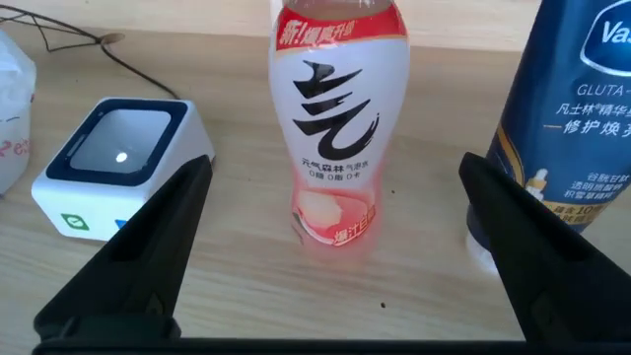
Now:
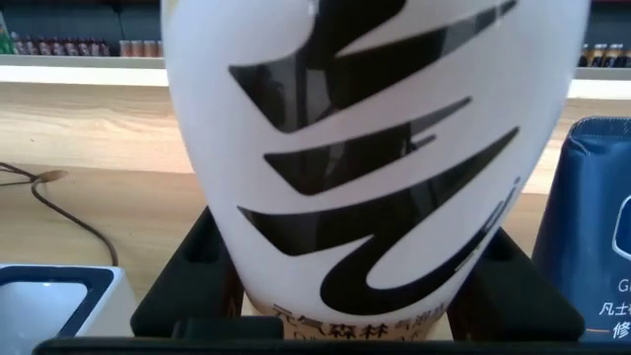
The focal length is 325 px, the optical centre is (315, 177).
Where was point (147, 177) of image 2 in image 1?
[195, 38]
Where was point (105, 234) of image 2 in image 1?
[170, 87]
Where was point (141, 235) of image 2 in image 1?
[198, 88]
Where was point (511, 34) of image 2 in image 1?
out of view
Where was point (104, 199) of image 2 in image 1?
[161, 59]
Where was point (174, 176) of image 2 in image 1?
[219, 37]
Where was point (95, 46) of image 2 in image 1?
out of view
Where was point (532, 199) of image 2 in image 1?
hidden
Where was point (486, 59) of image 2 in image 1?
out of view
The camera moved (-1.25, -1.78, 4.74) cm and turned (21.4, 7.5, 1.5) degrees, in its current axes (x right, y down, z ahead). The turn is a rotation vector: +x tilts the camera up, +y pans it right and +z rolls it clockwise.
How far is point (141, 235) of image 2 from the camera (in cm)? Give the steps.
Same point in image 1: (198, 88)
Lens distortion: small
Corrected for the turn = (198, 88) rotated by (-21.4, -7.5, -1.5) degrees = (151, 214)
Parallax in y = 214 - 235 = -21 px
Pixels from centre = 214 - 177 = 37 px
Depth = (focal length * move down - pixels from centre * move ahead) / parallax = (325 * (-1.78) - 37 * 4.74) / (-21) = (-578.5 - 175.38) / (-21) = -753.88 / (-21) = 35.9 cm
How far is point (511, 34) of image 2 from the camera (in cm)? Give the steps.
Same point in image 1: out of view, so can't triangulate
Estimated depth ≈ 4.3 cm
